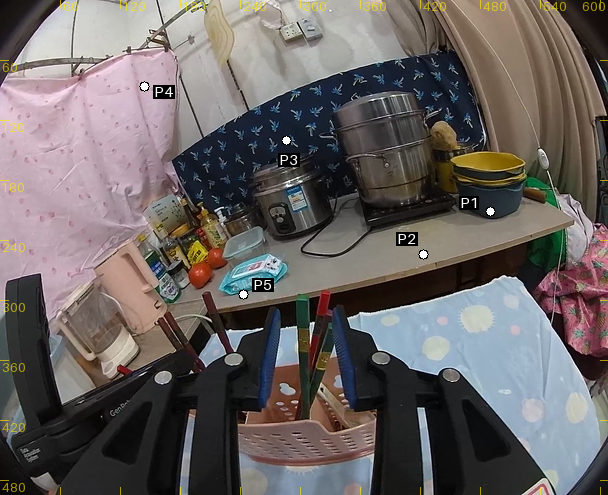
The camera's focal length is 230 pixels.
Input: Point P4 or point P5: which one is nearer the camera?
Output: Point P5
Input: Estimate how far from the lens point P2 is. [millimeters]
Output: Approximately 477 millimeters
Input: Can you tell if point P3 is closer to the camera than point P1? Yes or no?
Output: No
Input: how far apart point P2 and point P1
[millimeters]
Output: Approximately 249 millimeters
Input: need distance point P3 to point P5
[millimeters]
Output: Approximately 661 millimeters
